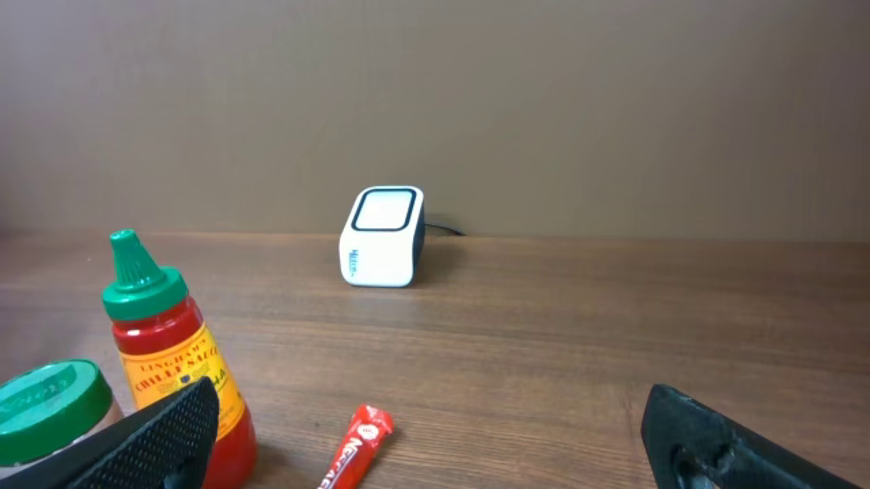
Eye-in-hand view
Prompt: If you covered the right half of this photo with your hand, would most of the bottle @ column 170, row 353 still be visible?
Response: yes

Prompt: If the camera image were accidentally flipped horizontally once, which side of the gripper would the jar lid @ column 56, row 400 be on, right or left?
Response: right

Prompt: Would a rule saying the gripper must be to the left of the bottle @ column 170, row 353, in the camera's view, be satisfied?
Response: no

